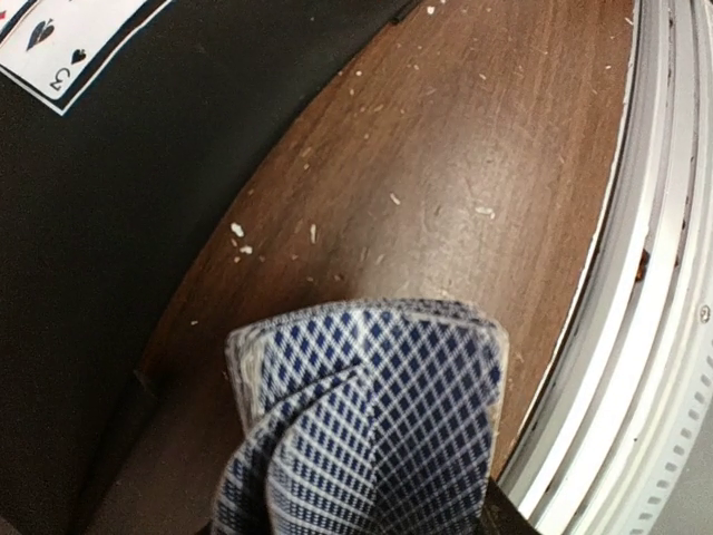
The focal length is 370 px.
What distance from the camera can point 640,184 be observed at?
0.15 metres

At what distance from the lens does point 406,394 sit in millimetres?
67

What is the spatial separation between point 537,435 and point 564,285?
0.06 meters

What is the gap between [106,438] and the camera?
0.09m

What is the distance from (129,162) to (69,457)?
0.10 m

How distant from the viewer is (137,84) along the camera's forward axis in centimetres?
9.8

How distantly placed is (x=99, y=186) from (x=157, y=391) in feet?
0.22

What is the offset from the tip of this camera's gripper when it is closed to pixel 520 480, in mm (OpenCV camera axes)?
(63, 32, 39)

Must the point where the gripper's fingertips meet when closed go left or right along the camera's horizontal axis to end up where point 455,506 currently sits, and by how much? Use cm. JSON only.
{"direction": "right", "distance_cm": 1.6}

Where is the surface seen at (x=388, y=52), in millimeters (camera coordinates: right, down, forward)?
(8, -82, 120)

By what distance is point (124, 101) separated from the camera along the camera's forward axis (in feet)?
0.32

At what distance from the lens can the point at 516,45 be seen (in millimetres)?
132

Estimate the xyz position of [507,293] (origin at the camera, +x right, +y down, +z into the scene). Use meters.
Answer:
(0.051, 0.005, 0.129)

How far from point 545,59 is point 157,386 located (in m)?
0.20

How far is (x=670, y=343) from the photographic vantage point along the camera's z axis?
5.88 inches

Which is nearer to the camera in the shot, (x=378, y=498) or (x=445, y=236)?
(x=378, y=498)

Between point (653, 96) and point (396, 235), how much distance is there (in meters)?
0.18

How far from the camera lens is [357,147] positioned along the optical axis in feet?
0.39

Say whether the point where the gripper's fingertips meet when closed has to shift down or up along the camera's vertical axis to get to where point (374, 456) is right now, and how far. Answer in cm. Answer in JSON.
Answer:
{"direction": "up", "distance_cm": 1.7}

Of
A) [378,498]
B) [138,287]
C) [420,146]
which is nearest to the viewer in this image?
[378,498]

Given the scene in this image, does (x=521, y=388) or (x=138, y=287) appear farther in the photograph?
(x=521, y=388)

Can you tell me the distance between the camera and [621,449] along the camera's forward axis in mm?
143

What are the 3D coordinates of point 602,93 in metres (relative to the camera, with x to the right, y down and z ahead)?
(0.114, -0.090, 0.142)

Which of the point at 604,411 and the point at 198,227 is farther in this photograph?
the point at 604,411

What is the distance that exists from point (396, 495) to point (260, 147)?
0.10 meters

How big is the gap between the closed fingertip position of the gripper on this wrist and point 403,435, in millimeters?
35

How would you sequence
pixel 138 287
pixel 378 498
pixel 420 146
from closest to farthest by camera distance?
1. pixel 378 498
2. pixel 138 287
3. pixel 420 146
